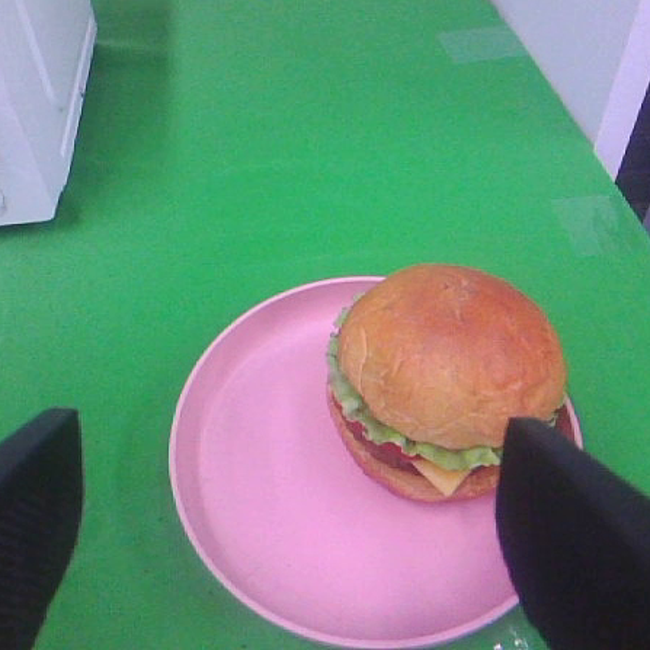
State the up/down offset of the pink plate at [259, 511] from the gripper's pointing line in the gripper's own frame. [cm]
down by 17.2
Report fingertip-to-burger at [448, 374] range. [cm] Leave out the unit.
20.0
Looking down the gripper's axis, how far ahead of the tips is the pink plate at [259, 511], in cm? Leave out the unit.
20.1
